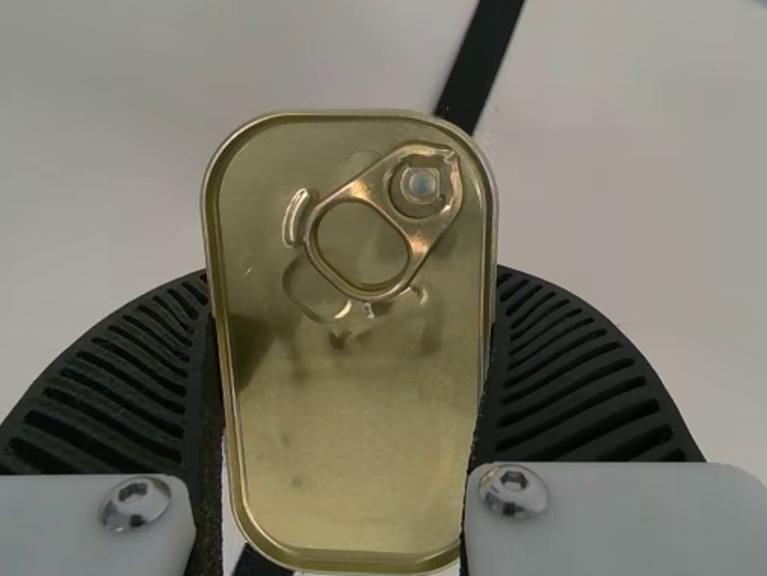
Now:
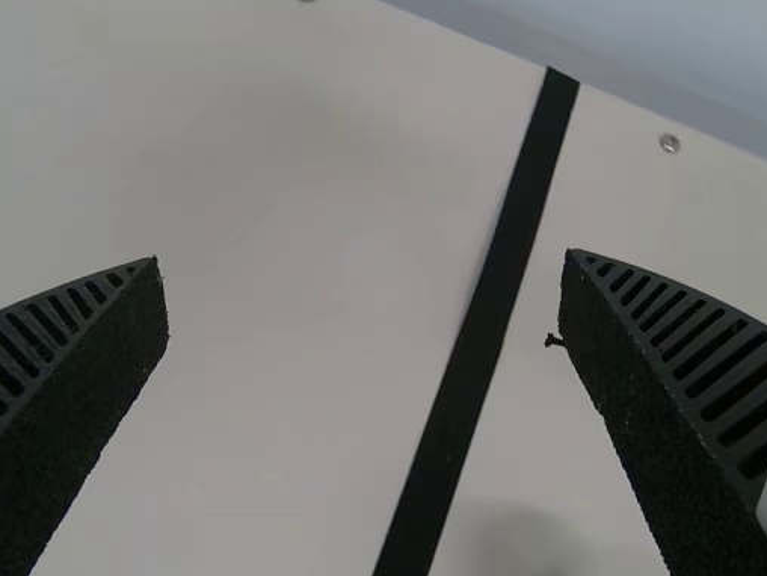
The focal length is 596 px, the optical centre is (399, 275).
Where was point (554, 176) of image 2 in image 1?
[526, 4]
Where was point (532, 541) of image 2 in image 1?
hidden
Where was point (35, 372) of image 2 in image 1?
on the gripper
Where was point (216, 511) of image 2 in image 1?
hidden
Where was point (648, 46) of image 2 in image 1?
out of view
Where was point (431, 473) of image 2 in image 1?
hidden
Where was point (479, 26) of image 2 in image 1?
out of view
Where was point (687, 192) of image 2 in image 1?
[667, 32]
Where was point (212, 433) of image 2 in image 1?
[145, 250]
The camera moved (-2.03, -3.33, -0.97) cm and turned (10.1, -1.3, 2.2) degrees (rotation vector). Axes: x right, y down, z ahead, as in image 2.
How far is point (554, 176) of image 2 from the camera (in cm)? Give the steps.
In image 1: (526, 4)
Lens distortion: small
Without the rotation = (526, 4) rotated by (-10.1, 1.3, -2.2) degrees = (524, 117)
Disparity in y = 117 - 176 = -59 px
Pixels from centre = 117 - 275 = -158 px
Depth = (focal length * move down - pixels from centre * move ahead) / disparity = (596 * (-3.33) - (-158) * (-0.97)) / (-59) = (-1984.68 - 153.26) / (-59) = -2137.94 / (-59) = 36.2 cm
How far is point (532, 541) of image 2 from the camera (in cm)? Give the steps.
In image 1: hidden, so can't triangulate
Depth by eye: about 28.1 cm
